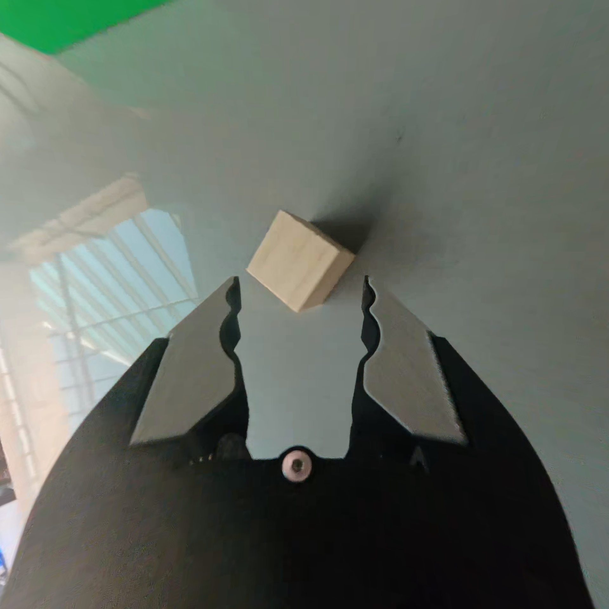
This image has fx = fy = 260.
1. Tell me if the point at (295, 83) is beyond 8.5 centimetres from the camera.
Yep
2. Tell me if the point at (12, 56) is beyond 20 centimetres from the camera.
Yep
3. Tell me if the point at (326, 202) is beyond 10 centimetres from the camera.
Yep
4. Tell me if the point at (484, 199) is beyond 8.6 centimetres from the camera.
Yep
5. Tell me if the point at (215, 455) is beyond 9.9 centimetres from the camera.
Nope
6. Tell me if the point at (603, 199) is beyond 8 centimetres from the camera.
Yep
